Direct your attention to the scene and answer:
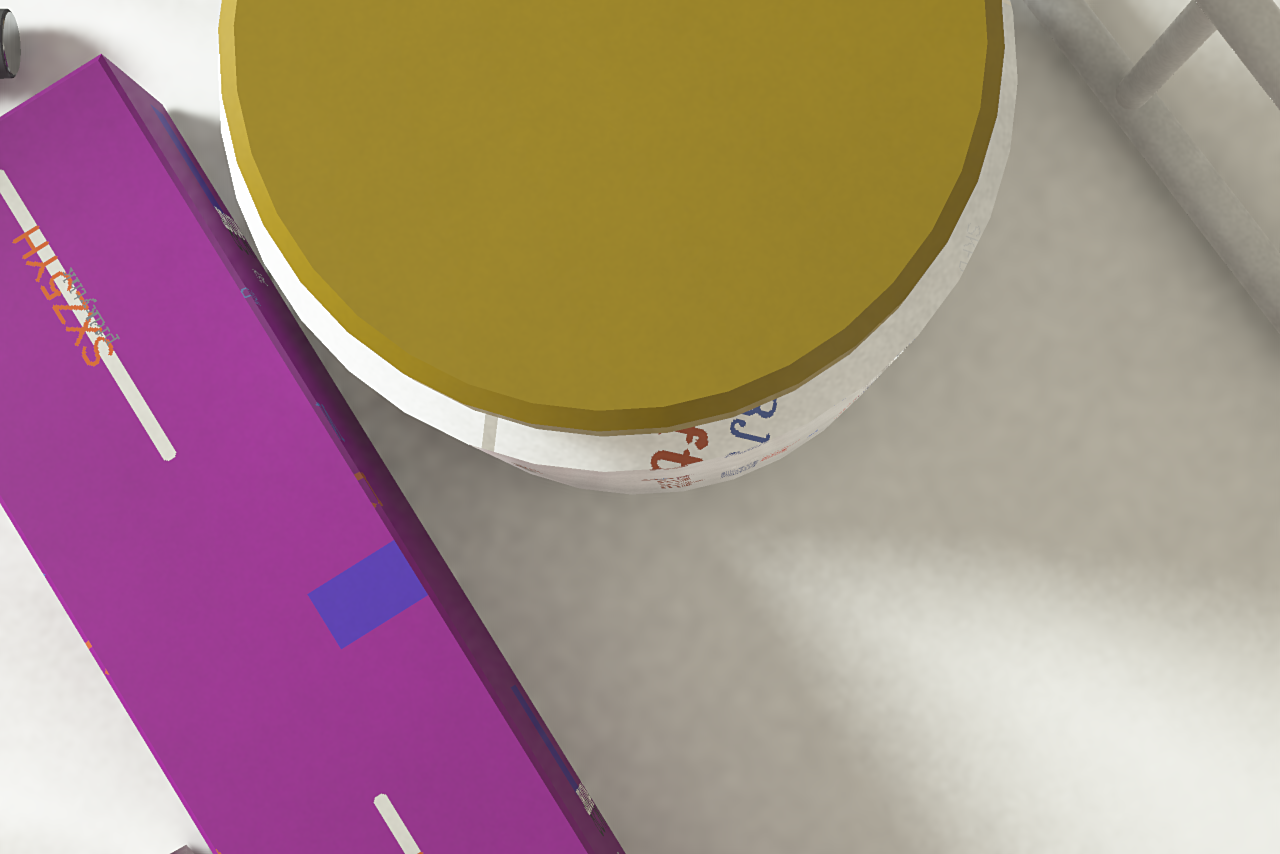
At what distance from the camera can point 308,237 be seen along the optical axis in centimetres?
25.6

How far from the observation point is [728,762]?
14.86 inches

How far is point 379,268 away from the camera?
0.26 metres

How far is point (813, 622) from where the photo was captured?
37.8 cm

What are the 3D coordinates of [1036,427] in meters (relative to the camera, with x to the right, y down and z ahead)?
(0.060, 0.000, 0.379)

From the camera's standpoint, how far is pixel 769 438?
0.27 metres

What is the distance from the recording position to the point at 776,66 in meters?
0.26

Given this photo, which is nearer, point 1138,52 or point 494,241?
point 494,241

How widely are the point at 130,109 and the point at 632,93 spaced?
0.367 feet

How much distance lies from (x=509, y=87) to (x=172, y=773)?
12.6 centimetres

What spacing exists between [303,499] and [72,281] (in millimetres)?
44

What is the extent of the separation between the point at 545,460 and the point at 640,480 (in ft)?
0.13

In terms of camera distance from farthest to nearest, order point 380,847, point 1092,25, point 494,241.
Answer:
point 1092,25 → point 380,847 → point 494,241

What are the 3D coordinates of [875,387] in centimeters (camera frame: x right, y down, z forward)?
(3.6, -0.6, 38.0)

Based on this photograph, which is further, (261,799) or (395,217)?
(261,799)

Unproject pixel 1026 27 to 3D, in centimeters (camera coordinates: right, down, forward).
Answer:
(5.9, -6.1, 38.2)

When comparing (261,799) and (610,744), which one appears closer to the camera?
(261,799)

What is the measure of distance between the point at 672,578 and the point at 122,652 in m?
0.09

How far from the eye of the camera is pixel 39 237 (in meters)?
0.34

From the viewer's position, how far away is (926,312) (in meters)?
0.27

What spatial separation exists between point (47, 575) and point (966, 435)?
0.447 feet

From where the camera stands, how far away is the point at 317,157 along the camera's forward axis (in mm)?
257

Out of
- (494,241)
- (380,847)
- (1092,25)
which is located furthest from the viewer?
(1092,25)
